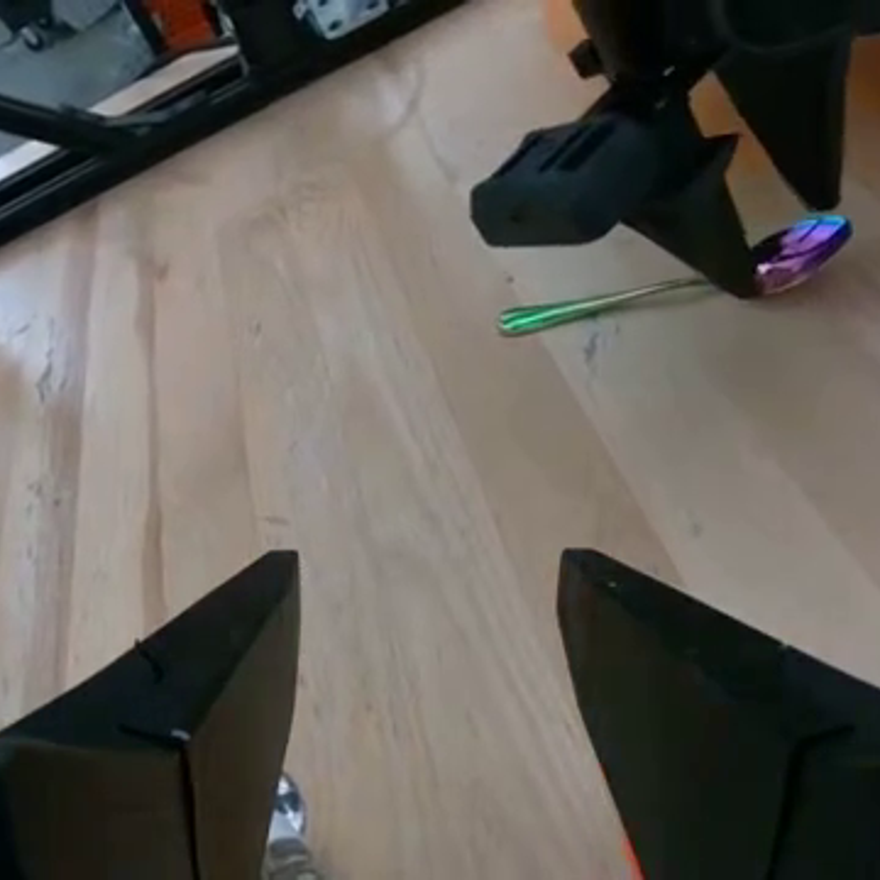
Input: What's the distance from the claw tips to the iridescent spoon? Use m. Return JSON.
Output: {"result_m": 0.252}
